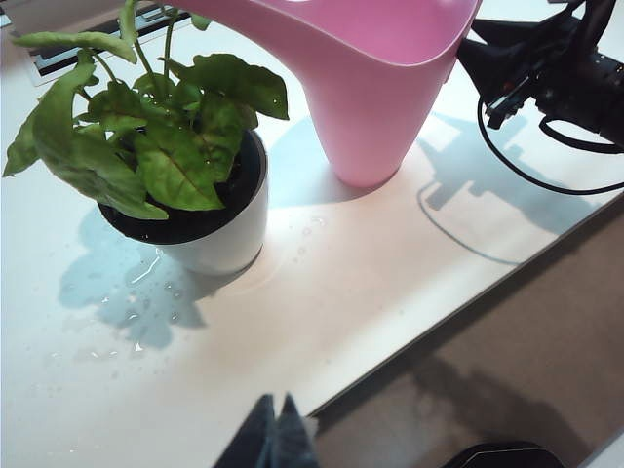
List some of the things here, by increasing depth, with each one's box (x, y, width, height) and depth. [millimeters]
- green potted plant: [3, 0, 285, 274]; 260 mm
- pink watering can: [170, 0, 310, 187]; 316 mm
- white plant pot: [99, 132, 169, 144]; 355 mm

